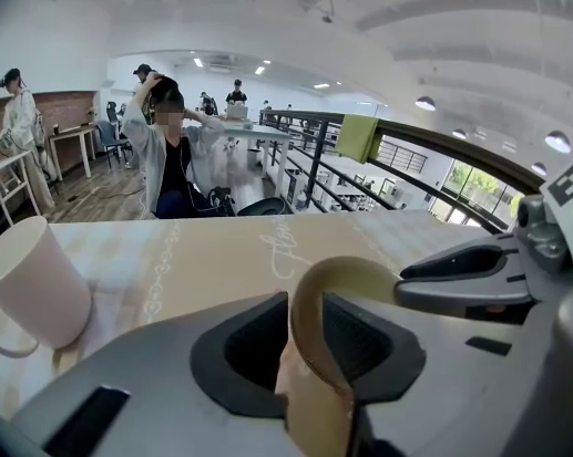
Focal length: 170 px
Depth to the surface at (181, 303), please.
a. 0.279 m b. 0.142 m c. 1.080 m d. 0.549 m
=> b. 0.142 m
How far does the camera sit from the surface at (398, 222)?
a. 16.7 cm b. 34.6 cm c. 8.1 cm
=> b. 34.6 cm
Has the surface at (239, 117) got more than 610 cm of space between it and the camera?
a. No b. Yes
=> a. No
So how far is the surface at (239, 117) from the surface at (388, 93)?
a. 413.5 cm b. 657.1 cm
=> a. 413.5 cm
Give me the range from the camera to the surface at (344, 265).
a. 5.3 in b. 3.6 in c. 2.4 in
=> a. 5.3 in
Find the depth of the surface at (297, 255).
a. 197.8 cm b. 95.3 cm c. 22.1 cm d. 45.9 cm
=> c. 22.1 cm
